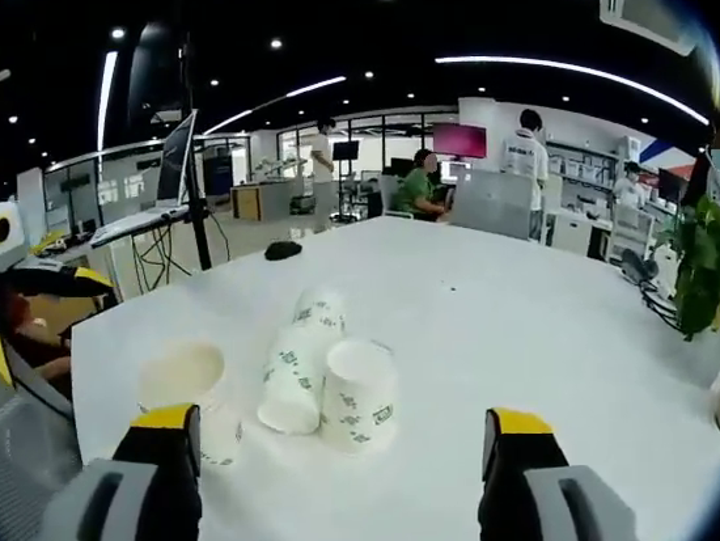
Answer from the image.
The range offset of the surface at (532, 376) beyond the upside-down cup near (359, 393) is 98 millimeters.
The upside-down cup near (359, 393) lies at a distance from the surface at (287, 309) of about 282 millimeters.
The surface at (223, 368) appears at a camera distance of 159 millimeters.
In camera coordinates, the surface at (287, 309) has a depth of 433 millimeters.
